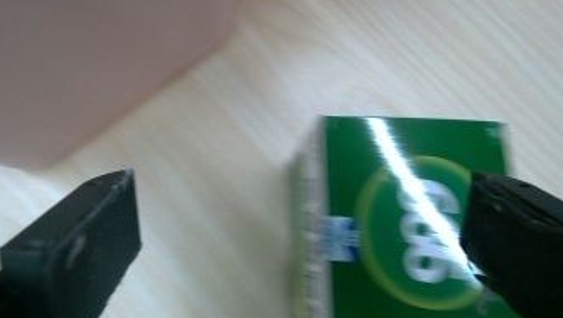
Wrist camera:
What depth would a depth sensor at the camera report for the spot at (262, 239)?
199 millimeters
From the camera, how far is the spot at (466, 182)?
141 millimeters
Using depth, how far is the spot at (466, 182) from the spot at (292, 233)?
93 millimeters
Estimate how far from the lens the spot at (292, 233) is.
201 millimeters
